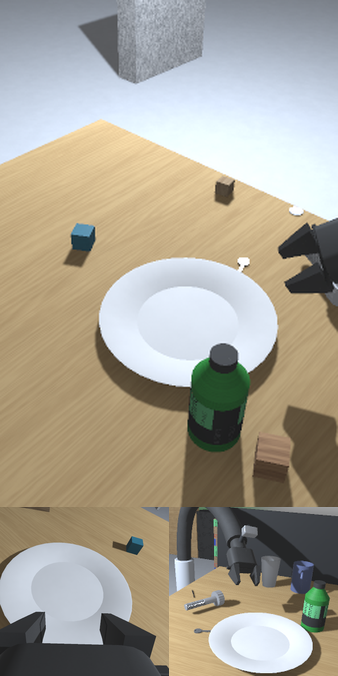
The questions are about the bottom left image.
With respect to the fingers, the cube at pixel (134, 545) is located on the right.
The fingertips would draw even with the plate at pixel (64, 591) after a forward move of 14.7cm.
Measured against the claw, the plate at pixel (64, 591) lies left.
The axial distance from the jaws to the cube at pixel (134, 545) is 28.4cm.
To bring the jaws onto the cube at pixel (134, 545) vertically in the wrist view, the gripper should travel 4.9cm up.
